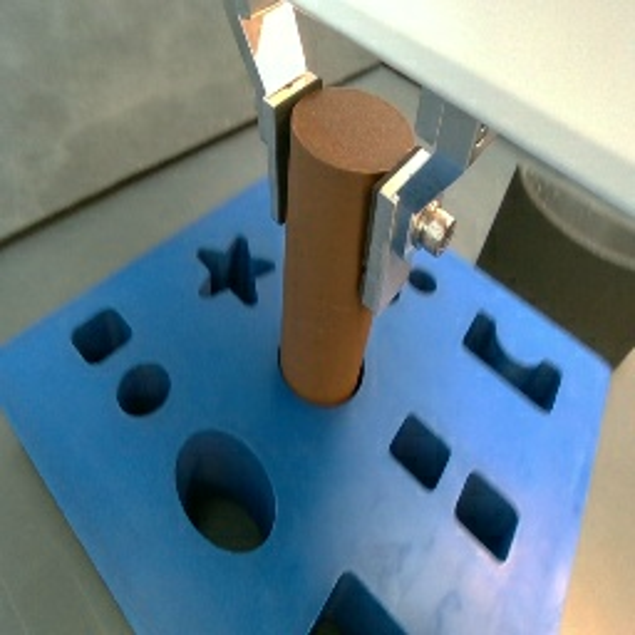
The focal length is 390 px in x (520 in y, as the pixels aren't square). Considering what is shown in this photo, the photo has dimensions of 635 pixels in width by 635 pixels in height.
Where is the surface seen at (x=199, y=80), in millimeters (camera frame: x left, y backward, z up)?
(107, -374, 175)

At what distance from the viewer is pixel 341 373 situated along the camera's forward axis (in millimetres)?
169

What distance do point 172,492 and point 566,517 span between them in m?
0.166

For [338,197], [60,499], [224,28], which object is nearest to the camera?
[338,197]

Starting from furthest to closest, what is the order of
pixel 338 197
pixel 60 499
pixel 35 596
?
pixel 35 596
pixel 60 499
pixel 338 197

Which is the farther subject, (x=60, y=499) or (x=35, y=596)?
(x=35, y=596)

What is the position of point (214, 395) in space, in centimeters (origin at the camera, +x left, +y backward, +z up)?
(4.3, -17.6, -2.6)

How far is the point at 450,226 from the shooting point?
0.372 ft

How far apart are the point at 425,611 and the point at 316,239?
0.353ft

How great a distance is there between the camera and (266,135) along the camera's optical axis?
0.444 feet

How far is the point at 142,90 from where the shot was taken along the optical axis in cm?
33.8

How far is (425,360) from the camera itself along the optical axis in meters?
0.204

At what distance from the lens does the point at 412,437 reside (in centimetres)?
19.0

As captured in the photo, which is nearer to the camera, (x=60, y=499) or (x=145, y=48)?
(x=60, y=499)

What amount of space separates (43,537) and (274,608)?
0.124m

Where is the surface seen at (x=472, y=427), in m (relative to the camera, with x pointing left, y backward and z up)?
(-0.078, -0.185, -0.039)

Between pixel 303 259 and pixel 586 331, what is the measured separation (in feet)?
0.882

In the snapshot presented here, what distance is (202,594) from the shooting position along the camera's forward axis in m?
0.133

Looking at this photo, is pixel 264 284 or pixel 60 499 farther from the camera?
pixel 264 284

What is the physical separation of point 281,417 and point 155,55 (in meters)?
0.300

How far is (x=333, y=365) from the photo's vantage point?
0.542ft

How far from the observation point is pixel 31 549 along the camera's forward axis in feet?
0.586

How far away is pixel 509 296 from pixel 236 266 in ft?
0.564
